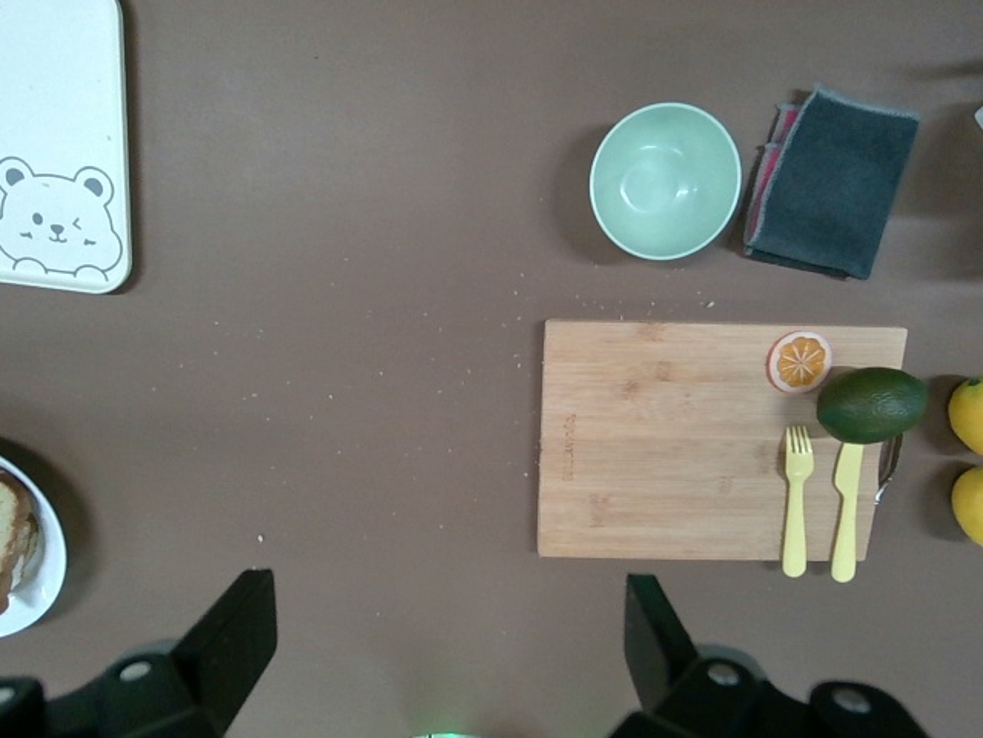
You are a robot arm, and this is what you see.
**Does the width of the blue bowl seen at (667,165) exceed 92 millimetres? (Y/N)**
Y

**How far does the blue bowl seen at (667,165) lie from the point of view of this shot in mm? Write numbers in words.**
four hundred ninety-eight millimetres

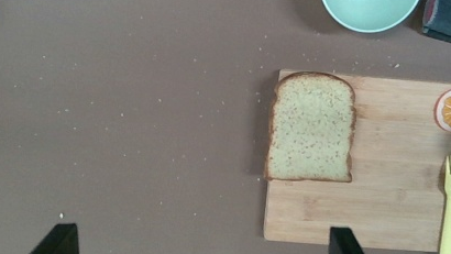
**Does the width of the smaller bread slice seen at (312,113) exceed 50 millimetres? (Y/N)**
Y

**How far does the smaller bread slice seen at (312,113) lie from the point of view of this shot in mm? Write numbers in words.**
five hundred thirty-two millimetres

